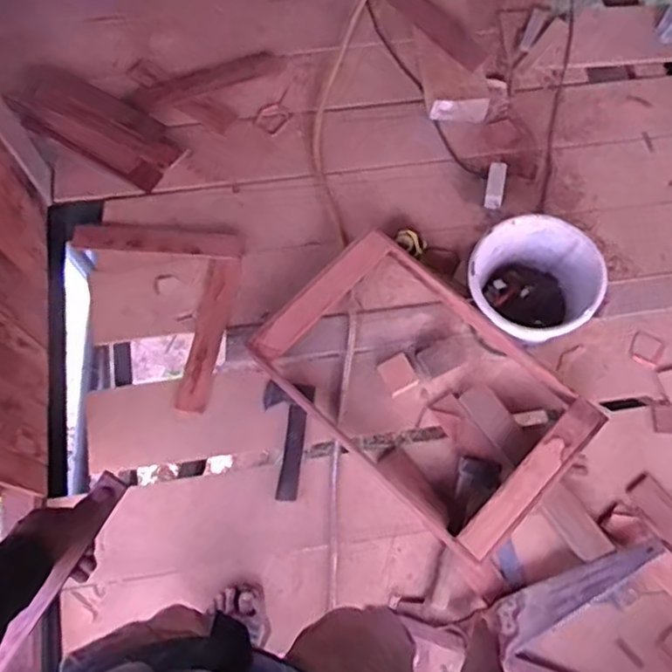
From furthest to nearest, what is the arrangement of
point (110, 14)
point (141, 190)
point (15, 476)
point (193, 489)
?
point (110, 14) → point (141, 190) → point (193, 489) → point (15, 476)

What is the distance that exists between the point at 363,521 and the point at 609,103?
1346mm

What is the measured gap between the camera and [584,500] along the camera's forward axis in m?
1.545

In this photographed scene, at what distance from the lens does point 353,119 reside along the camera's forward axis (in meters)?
1.898

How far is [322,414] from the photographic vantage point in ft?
5.255

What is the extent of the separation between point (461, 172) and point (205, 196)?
0.675 meters

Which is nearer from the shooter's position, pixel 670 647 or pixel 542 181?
pixel 670 647

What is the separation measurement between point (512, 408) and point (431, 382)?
19.3 cm

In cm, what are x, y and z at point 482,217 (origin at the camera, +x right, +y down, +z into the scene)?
(37.7, -30.5, 177.0)

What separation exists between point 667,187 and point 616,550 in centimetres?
96.5

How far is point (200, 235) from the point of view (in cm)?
176.2

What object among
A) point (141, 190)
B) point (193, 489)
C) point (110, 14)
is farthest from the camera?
point (110, 14)

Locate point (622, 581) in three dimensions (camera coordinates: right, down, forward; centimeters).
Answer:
(60.8, 52.1, 145.5)

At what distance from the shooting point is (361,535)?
151.6 cm

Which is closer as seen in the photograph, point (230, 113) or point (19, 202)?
point (19, 202)

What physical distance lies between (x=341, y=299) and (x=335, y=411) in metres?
0.268

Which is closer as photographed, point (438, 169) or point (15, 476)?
point (15, 476)

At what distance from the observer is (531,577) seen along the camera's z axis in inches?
59.79

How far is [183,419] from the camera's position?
5.281ft

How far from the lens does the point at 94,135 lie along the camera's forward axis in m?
1.852

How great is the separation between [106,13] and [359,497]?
1560mm

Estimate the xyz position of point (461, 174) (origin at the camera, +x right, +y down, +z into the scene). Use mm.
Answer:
(330, -424, 1806)

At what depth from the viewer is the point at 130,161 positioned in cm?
182.9
